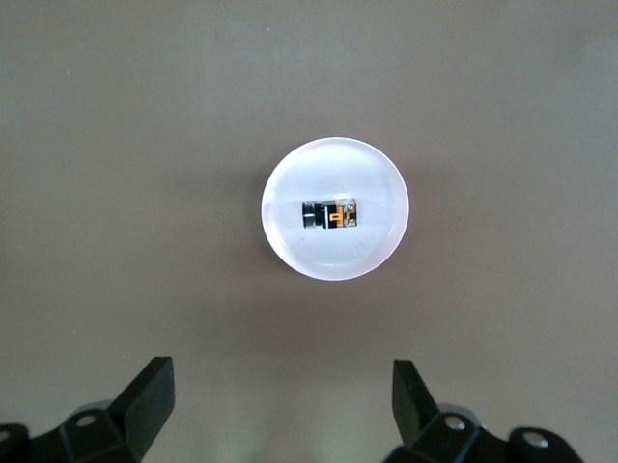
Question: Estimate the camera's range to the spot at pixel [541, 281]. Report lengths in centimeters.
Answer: Its depth is about 52.1 cm.

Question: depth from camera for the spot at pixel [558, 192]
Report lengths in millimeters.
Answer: Maybe 483 mm.

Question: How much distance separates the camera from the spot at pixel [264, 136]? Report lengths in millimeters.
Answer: Around 460 mm.

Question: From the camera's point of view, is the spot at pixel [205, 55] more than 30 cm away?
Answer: yep

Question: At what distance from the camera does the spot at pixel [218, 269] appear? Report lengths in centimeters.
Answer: The depth is 51.2 cm.

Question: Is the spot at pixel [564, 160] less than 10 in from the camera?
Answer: nope

